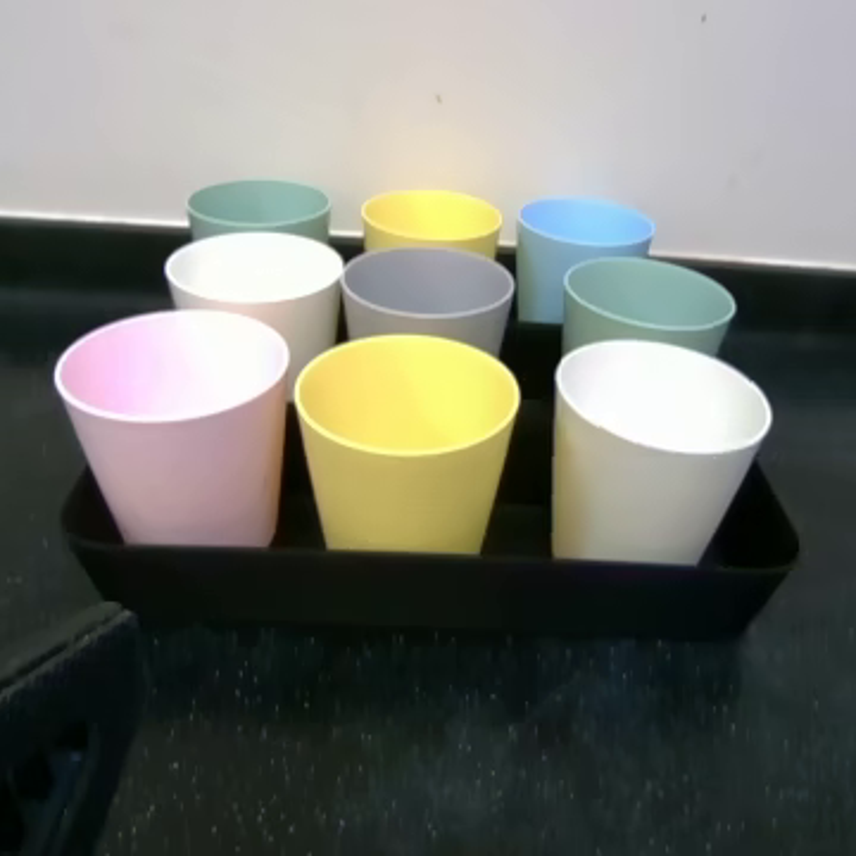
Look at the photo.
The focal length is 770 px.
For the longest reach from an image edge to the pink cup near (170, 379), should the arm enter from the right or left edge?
right
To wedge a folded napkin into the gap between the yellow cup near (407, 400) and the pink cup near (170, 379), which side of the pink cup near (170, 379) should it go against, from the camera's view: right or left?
right
